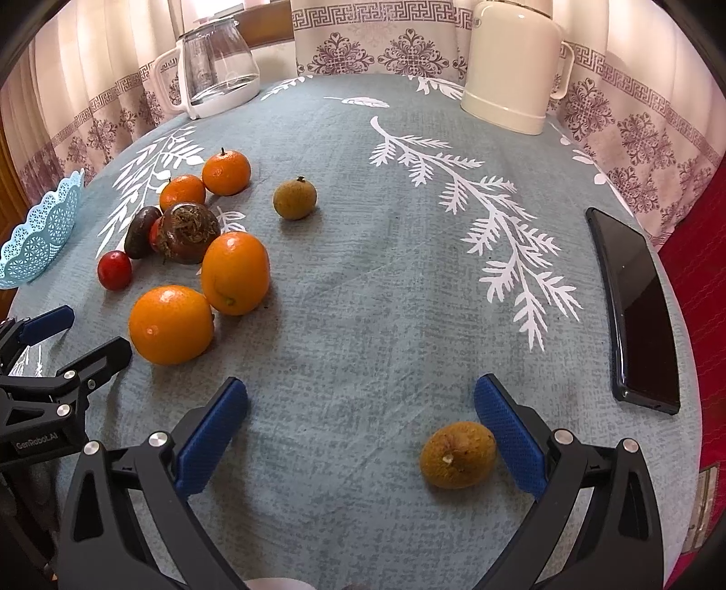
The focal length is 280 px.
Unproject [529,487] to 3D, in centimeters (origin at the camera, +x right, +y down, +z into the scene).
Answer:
(4.9, 5.4, 5.6)

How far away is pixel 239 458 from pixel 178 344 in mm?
55

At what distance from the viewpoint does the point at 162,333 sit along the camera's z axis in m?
0.097

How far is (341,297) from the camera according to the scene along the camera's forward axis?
13.7 centimetres

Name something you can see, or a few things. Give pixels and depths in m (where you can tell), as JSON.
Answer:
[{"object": "small brown fruit", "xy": [458, 454], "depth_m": 0.076}, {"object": "black phone", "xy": [635, 308]}]

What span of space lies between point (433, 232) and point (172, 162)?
32.2 cm

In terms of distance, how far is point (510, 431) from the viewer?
2.98 inches

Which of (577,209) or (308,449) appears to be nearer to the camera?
(308,449)

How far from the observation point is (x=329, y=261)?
151 mm

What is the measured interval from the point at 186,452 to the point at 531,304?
163mm

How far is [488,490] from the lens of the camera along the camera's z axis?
81 mm

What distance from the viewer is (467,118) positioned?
0.281 m

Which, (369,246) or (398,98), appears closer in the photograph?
(369,246)

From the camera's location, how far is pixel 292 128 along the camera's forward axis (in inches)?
10.37

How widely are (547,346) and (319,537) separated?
0.133 metres

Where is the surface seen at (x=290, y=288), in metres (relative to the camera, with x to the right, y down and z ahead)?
(-0.036, -0.006, 0.142)

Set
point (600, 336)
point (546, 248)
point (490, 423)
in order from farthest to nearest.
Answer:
1. point (546, 248)
2. point (600, 336)
3. point (490, 423)

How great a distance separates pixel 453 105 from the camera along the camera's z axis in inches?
12.39
